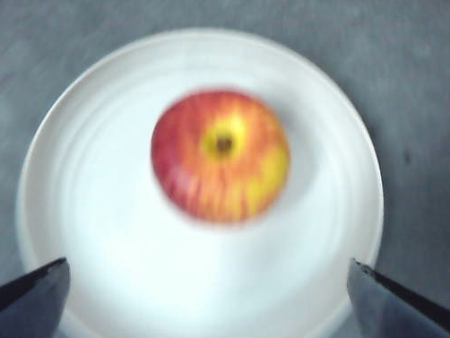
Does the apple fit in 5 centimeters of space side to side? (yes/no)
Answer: no
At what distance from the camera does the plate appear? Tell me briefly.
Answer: 23.7 centimeters or so.
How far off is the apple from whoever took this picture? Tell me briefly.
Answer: Approximately 18.5 centimeters.
